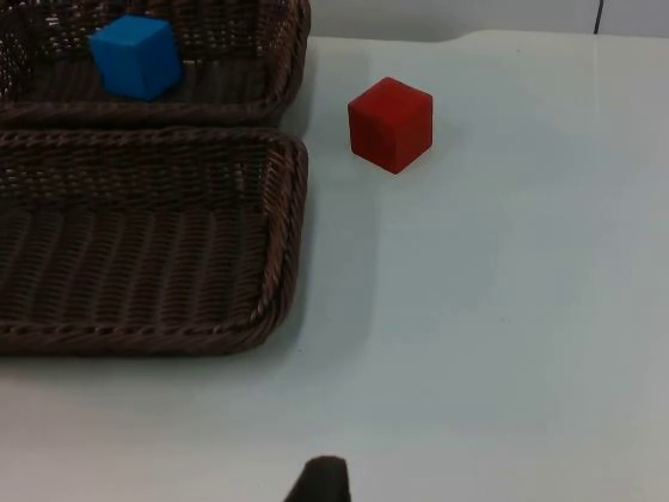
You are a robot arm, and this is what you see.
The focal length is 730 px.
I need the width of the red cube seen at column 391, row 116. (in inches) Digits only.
3.0

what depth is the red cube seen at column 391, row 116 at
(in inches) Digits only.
22.2

